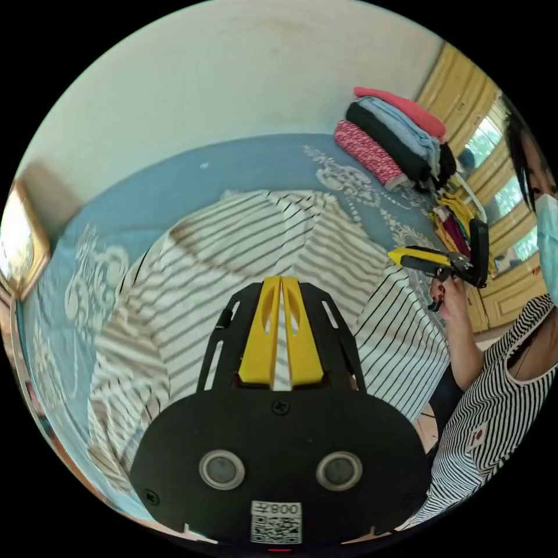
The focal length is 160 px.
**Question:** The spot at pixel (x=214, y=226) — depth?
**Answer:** 34.5 cm or so.

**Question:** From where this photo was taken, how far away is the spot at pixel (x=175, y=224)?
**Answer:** Roughly 30.8 cm from the viewpoint.

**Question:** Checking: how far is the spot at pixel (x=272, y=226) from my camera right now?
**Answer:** Around 37.8 cm.

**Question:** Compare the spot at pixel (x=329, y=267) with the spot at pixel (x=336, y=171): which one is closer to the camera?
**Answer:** the spot at pixel (x=329, y=267)

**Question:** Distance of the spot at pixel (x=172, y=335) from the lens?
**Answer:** It's roughly 25.1 cm from the lens.

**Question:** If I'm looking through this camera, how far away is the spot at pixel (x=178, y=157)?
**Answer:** It's roughly 40.8 cm from the lens.

